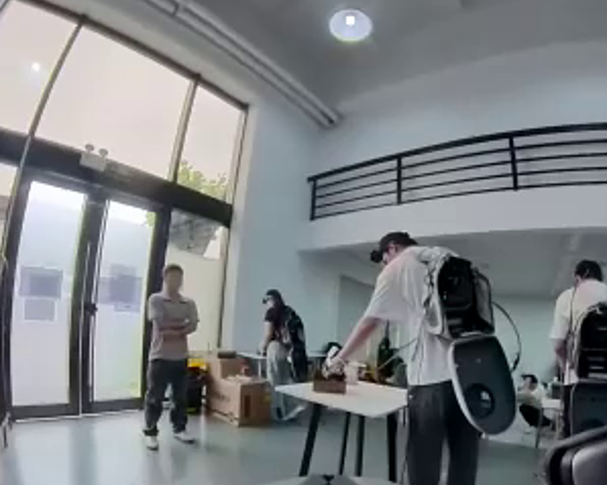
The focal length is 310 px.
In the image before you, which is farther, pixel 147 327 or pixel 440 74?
pixel 440 74

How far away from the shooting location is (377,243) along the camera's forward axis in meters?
4.167

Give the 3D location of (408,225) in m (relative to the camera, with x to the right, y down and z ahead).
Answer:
(1.340, -0.256, 3.892)

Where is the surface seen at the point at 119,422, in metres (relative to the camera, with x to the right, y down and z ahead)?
(-1.896, 1.685, 2.467)

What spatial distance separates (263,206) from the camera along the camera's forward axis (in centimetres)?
454.2

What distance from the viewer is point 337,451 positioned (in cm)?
220.5

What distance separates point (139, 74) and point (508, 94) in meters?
4.634

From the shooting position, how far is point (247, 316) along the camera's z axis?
402.3cm

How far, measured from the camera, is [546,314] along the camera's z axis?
15.398ft

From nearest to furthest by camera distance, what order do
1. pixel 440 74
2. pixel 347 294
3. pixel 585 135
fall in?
1. pixel 585 135
2. pixel 440 74
3. pixel 347 294

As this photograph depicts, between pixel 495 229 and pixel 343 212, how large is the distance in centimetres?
222.2

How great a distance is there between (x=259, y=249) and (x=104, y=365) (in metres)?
2.464

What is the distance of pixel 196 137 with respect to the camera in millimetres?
4181

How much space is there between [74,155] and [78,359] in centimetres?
206.3

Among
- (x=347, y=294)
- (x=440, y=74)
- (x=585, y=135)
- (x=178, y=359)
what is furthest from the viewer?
(x=347, y=294)

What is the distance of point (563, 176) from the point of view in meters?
2.936

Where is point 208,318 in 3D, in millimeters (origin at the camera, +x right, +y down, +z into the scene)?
(-1270, 974, 3909)

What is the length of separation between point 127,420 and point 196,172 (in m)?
3.127

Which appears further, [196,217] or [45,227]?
[196,217]

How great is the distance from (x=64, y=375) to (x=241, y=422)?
190.0 cm

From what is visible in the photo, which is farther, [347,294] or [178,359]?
[347,294]

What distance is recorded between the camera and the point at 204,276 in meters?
3.989

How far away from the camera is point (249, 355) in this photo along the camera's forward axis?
3.544 metres
